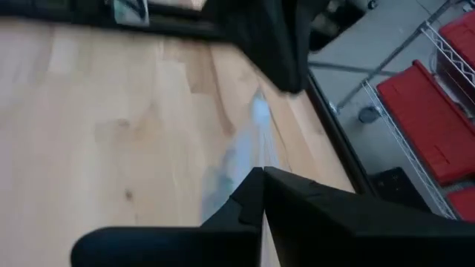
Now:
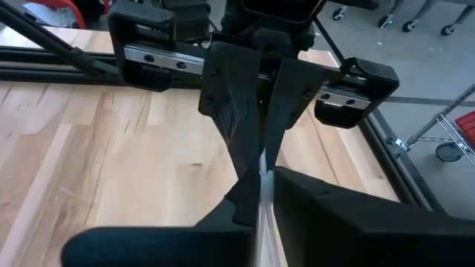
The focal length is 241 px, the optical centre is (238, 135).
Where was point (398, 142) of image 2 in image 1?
[331, 105]
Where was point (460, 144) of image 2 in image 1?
[378, 108]
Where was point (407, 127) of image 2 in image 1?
[337, 92]
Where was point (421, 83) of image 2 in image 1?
[351, 52]
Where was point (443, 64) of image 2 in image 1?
[368, 35]
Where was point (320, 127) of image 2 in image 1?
[264, 83]
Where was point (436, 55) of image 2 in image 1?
[363, 27]
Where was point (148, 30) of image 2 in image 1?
out of view
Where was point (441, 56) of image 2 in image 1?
[367, 28]
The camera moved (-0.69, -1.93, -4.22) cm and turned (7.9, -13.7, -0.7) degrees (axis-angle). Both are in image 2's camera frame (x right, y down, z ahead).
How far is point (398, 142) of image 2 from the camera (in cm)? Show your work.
Same point in image 1: (331, 105)
Lens distortion: small
With the camera's turn undone = (331, 105) rotated by (-7.9, 13.7, 0.7) degrees = (405, 138)
Shift in x = 405 - 398 = 7 px, too small to triangulate
Depth ≈ 133.7 cm
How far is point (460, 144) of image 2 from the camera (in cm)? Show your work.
Same point in image 1: (378, 108)
Lens distortion: small
With the camera's turn undone = (378, 108) rotated by (-7.9, 13.7, 0.7) degrees = (468, 142)
Shift in x = 468 - 460 = 8 px, too small to triangulate
Depth ≈ 109.6 cm
